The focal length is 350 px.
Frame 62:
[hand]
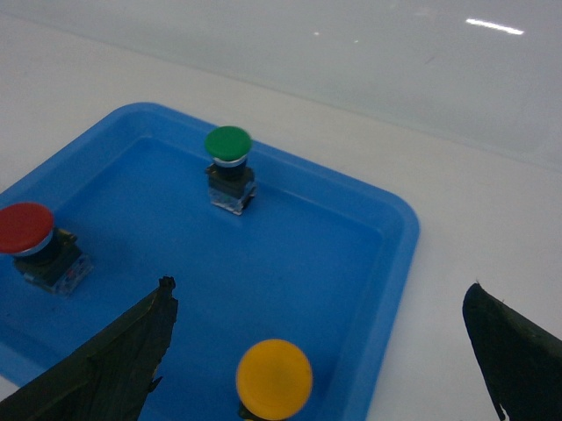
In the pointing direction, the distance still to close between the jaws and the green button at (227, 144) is 195 millimetres.
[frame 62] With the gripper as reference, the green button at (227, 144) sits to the left.
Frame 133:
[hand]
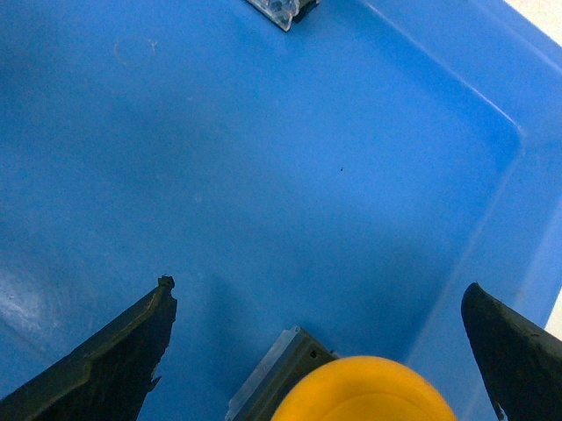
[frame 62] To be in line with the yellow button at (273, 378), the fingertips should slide 17 millimetres to the left.
